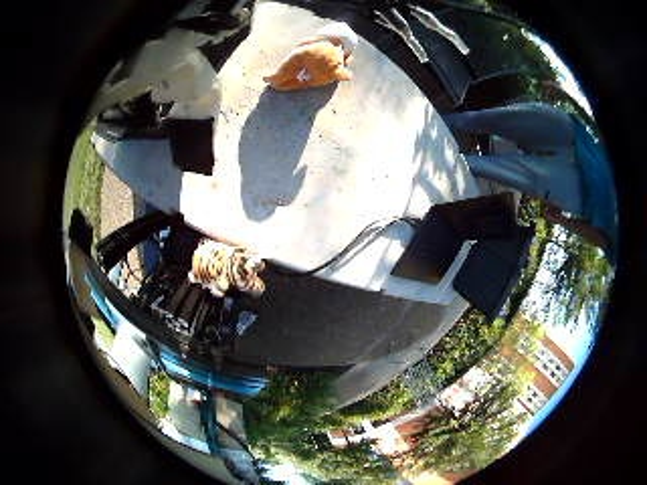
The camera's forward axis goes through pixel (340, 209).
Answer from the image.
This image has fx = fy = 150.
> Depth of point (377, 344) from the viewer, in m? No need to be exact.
1.54
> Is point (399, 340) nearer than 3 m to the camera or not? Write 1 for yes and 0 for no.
1
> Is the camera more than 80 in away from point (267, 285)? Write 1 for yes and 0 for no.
0
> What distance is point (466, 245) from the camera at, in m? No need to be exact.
0.61
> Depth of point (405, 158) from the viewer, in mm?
349
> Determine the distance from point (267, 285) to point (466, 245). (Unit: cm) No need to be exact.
115
